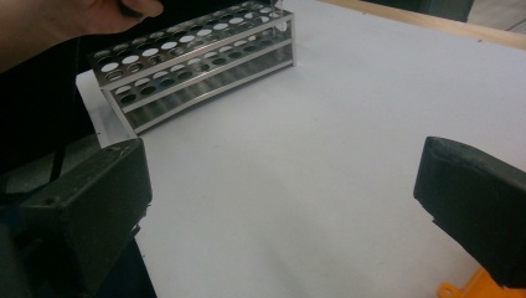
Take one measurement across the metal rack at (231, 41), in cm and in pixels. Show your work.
True size ≈ 24.2 cm
Opposite edges: (105, 97), (293, 22)
Size in the image = √((293 - 105)² + (97 - 22)²) = 202 px
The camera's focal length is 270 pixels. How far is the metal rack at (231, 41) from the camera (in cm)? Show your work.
Distance from the camera = focal length × true size / size in the image = 270 × 24.2 / 202 = 32.3 cm
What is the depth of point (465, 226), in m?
0.071
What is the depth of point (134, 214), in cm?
7.8
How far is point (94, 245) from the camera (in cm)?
6.3
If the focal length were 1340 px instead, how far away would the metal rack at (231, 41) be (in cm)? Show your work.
Distance from the camera = focal length × true size / size in the image = 1340 × 24.2 / 202 = 160.5 cm
